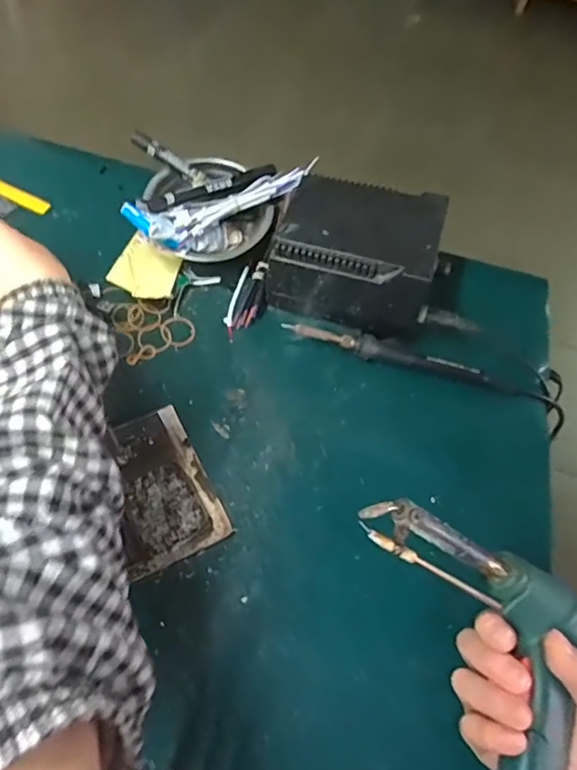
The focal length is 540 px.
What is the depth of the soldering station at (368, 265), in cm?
51.4
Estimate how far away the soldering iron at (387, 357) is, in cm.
50.1
